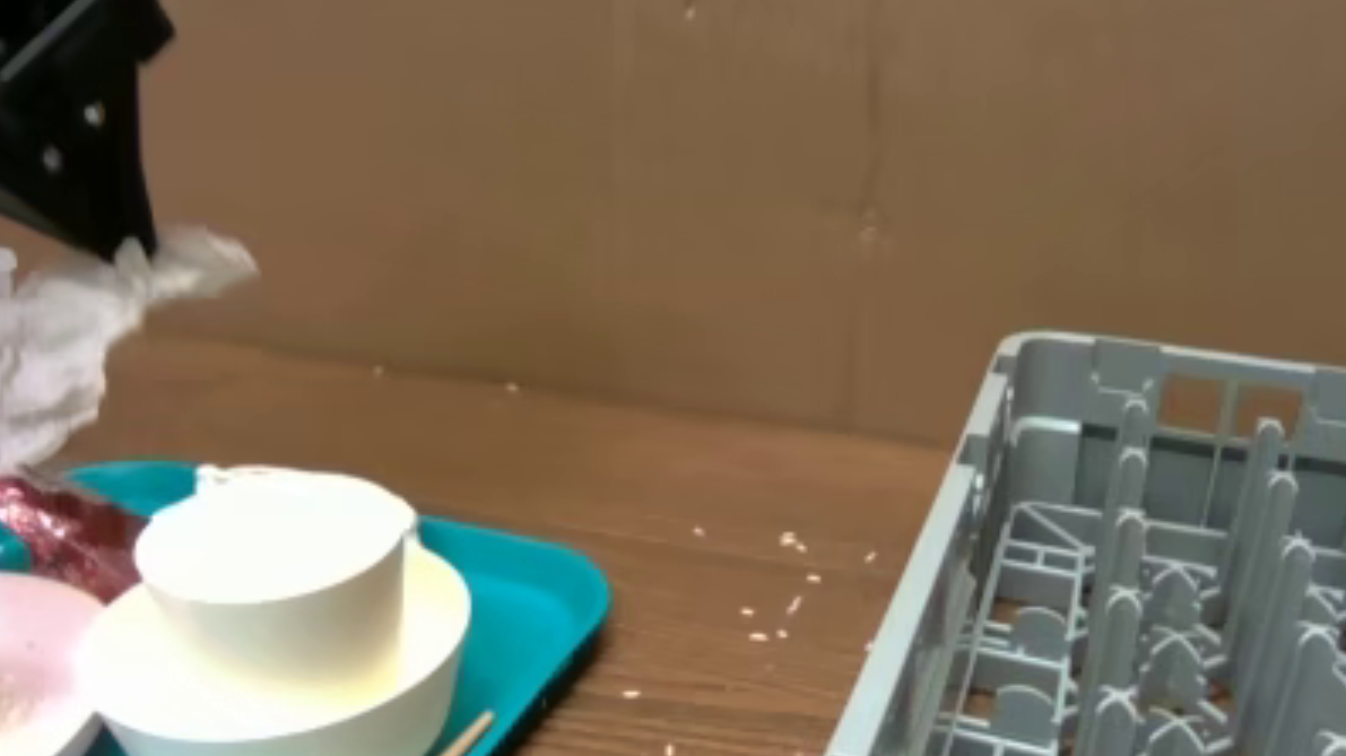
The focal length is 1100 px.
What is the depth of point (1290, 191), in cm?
53.4
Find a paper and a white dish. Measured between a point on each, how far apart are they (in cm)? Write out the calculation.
Paper: pixel (1, 378), depth ≈ 34.7 cm
White dish: pixel (266, 744), depth ≈ 31.4 cm
Difference in the image plane ≈ 14.8 cm
Depth difference = 34.7 - 31.4 = 3.3 cm
Total distance = √(difference in the image plane² + depth difference²) = √(14.8² + 3.3²) = 15.2 cm
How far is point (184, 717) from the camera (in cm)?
31.7
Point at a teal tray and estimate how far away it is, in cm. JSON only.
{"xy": [537, 581], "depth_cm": 47.6}
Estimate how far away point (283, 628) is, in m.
0.313
